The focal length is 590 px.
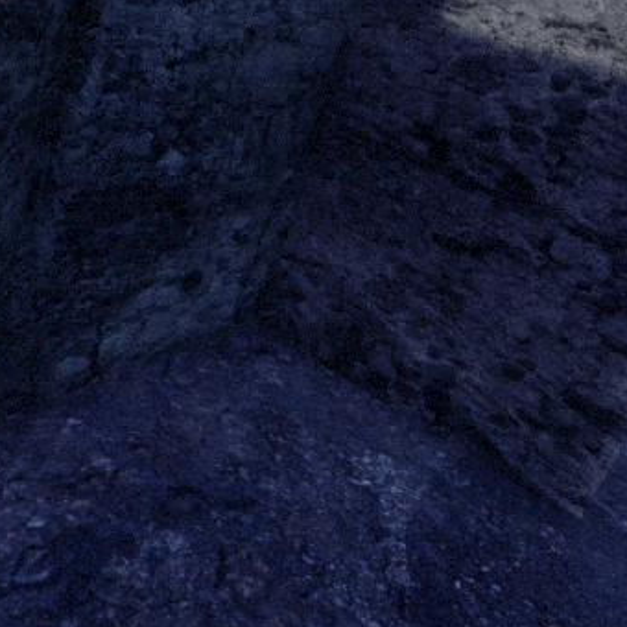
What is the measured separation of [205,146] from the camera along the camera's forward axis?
123 inches

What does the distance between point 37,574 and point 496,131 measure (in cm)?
335

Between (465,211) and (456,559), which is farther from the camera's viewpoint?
(465,211)

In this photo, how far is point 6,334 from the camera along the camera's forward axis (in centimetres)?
257

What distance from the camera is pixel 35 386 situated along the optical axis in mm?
2918

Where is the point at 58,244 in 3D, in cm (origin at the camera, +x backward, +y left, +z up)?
(-256, 117, 32)

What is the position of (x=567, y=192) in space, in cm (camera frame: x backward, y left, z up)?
(-364, -149, 74)

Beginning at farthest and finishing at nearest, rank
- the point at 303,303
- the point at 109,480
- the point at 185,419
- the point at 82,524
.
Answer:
the point at 303,303
the point at 185,419
the point at 109,480
the point at 82,524

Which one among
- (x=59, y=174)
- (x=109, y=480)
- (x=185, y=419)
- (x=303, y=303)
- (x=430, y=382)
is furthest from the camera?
(x=303, y=303)

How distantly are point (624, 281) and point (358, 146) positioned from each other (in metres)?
1.81

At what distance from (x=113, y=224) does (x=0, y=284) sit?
64 cm

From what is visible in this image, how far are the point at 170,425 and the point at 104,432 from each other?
0.38 m

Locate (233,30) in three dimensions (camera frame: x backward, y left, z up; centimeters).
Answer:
(-284, 41, 147)

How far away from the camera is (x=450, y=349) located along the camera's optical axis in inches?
164

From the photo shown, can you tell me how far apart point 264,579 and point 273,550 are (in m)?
0.17

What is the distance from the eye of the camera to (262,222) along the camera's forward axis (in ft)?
13.4

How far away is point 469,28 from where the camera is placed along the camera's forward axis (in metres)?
3.64

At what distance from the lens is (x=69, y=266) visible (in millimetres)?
2689

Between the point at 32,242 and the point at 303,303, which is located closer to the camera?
the point at 32,242

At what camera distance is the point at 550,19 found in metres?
3.44

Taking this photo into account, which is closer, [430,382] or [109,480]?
[109,480]

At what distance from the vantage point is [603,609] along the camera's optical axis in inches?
134

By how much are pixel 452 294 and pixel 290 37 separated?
196 cm
